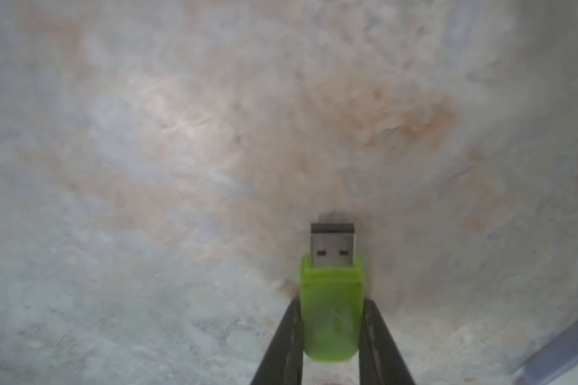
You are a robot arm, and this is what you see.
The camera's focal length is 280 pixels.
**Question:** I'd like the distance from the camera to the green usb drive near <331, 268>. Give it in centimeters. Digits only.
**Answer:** 8.1

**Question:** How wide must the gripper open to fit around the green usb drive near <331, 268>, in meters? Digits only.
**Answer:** 0.018

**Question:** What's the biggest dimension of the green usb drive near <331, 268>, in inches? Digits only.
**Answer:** 1.7

